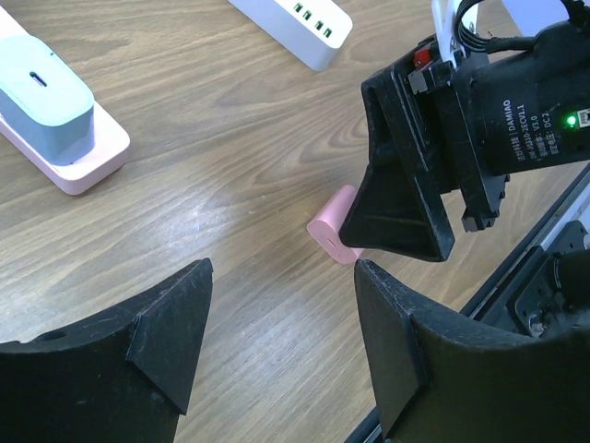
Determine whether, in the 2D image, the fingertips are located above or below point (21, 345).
above
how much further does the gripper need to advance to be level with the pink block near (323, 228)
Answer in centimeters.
about 8.2 cm
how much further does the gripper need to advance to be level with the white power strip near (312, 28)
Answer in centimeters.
about 22.9 cm
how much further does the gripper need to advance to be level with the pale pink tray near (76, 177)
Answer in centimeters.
about 5.7 cm
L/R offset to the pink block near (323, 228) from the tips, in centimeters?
2.5 cm right
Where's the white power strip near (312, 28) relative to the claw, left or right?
right
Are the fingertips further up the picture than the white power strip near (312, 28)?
no
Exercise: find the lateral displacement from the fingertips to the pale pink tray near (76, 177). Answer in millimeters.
110 mm left
